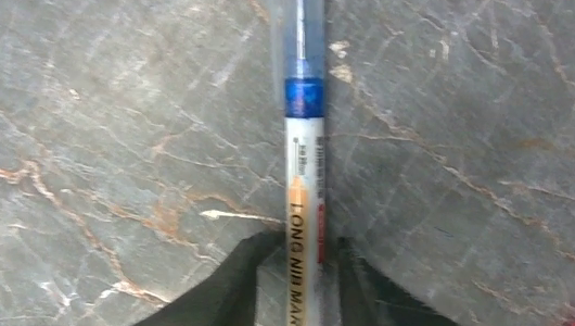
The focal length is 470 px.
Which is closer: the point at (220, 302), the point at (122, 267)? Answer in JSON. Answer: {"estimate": "point at (220, 302)"}
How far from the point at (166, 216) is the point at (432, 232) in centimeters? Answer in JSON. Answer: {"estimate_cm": 8.6}
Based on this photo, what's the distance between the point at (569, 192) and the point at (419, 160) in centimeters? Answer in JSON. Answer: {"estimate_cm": 4.9}
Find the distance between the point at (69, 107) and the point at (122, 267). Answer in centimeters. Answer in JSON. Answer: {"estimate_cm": 5.4}
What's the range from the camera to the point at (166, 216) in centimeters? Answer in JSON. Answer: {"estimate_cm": 15.3}
